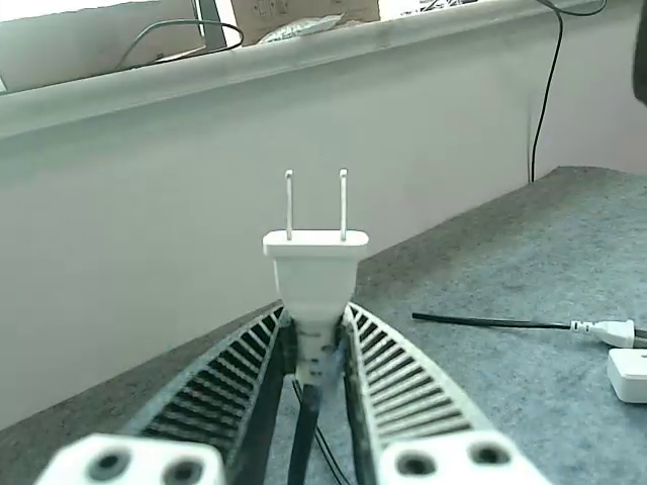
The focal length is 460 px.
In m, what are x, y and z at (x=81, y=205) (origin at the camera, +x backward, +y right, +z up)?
(-0.417, -0.220, 0.034)

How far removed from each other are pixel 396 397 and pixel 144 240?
40.8 cm

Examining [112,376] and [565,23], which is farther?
[565,23]

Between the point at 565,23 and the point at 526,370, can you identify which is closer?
the point at 526,370

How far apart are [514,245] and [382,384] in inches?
18.00

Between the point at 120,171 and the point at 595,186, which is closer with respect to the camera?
the point at 120,171

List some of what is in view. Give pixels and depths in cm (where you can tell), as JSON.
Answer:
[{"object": "cardboard box", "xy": [304, 11]}, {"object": "two-prong plug", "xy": [314, 253], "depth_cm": 11.6}]

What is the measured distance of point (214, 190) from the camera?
473 millimetres

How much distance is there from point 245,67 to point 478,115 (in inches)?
13.42

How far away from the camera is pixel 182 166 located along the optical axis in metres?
0.45

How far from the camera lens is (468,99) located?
0.61m

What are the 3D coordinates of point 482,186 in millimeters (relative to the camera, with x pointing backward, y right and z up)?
(-651, 226, 81)

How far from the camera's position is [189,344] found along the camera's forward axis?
1.563 ft

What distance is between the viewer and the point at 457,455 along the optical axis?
0.240 ft

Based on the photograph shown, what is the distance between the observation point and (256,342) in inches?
4.37

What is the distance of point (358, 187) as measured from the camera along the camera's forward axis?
0.55 m

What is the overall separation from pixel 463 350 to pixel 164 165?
32.0 centimetres

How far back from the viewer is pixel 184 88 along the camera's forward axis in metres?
0.41
